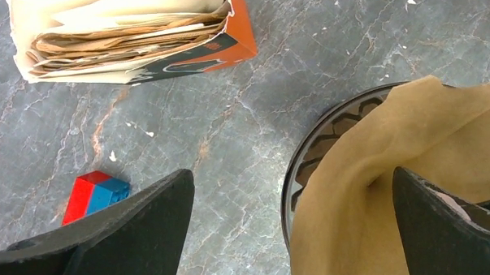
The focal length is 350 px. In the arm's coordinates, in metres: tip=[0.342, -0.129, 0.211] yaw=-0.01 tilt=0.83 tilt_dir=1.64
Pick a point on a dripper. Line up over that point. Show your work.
Dripper: at (311, 148)
Going straight down, the gripper lands at: (291, 174)
Offset right in the image ≈ 0.009 m
Offset up in the image ≈ 0.011 m
Image right, in the arm's axes = (cos(yaw), sin(yaw)) = (cos(-0.01), sin(-0.01)) = (1.000, -0.010)
Image up, in the arm's axes = (-sin(yaw), cos(yaw)) = (0.010, 1.000)
Move = offset right × image right + offset up × image up = 0.009 × (1.000, -0.010) + 0.011 × (0.010, 1.000) = (0.009, 0.011) m
Target = tip + move = (0.342, -0.129) + (0.009, 0.011) = (0.351, -0.118) m
Length of the move = √(0.009² + 0.011²) = 0.014 m
Lined up before moving (within 0.02 m)? 0.014 < 0.02, so yes
